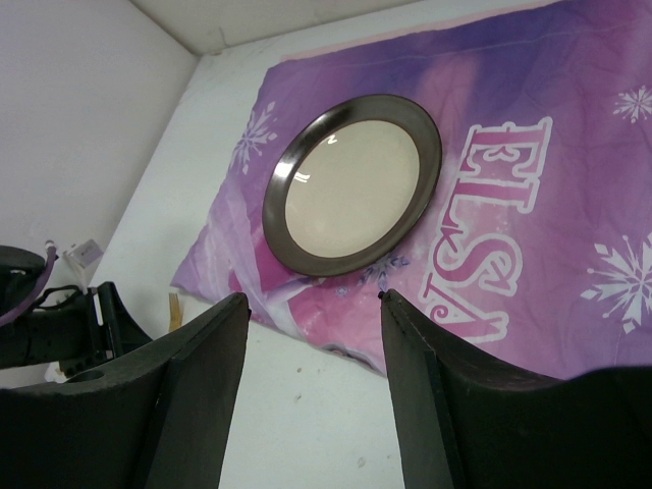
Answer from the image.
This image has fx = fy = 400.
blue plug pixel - blue plug not found
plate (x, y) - 355,188
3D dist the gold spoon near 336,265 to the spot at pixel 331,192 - can't see any gold spoon
